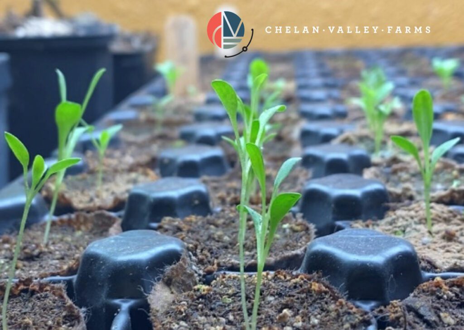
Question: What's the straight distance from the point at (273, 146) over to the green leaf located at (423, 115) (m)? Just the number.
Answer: 0.182

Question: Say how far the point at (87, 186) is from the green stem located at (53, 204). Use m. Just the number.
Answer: 0.065

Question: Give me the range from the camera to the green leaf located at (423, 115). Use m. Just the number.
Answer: 0.331

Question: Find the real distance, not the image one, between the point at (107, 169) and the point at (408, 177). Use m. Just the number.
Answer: 0.133

